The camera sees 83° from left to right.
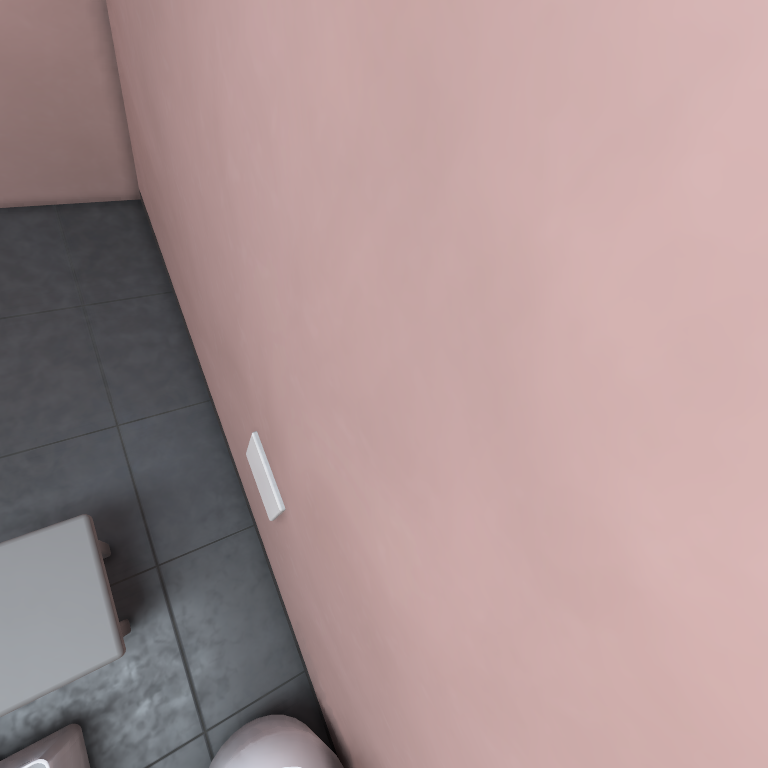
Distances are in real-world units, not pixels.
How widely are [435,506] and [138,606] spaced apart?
1048 mm

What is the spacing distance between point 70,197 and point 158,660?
1.332 metres

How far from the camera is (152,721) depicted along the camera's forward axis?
955 mm

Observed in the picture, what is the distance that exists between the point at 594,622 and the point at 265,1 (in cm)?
44.2

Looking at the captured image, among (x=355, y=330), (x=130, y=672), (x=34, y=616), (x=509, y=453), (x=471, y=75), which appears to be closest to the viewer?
(x=471, y=75)

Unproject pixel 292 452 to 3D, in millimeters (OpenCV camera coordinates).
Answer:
(-126, 94, 601)

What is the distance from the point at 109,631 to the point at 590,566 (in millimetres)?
864

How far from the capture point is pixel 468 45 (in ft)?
0.576

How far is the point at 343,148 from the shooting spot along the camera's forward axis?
27.7cm

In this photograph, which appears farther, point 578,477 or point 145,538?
point 145,538

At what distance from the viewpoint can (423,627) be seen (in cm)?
37.3

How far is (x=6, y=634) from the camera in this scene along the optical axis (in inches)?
27.71

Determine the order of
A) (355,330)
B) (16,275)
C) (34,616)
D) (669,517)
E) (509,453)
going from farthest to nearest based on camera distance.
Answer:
(16,275)
(34,616)
(355,330)
(509,453)
(669,517)

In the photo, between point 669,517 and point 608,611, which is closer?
point 669,517

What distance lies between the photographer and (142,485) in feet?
3.694

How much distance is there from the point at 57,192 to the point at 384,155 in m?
1.515

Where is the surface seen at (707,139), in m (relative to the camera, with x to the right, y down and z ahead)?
(0.087, -0.066, 0.118)

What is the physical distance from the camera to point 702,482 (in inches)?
5.62

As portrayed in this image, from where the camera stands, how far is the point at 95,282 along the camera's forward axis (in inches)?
50.75

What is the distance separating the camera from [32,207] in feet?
4.303

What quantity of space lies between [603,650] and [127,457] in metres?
1.217

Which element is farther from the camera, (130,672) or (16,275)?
(16,275)

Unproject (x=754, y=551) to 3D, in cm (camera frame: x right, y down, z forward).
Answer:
(11.5, 5.2, 13.5)
